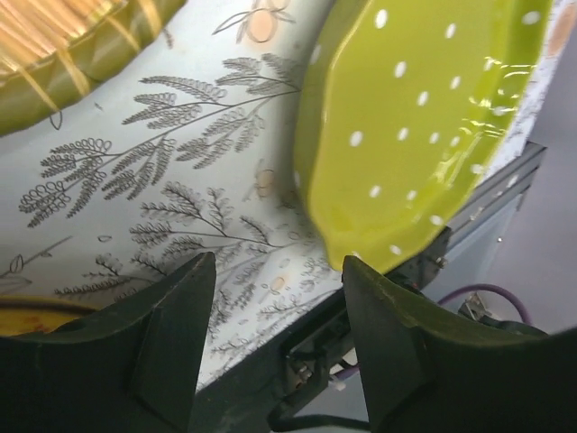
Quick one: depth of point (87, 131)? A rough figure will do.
Around 10cm.
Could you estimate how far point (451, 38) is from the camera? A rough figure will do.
Around 18cm.
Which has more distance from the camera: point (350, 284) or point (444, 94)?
Point (444, 94).
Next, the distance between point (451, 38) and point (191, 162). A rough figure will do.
Around 15cm.
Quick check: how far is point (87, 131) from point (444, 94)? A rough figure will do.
Around 18cm.
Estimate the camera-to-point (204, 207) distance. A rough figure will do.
Around 14cm.
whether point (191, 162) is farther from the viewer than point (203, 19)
Yes.
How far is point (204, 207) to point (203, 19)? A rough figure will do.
Around 7cm.
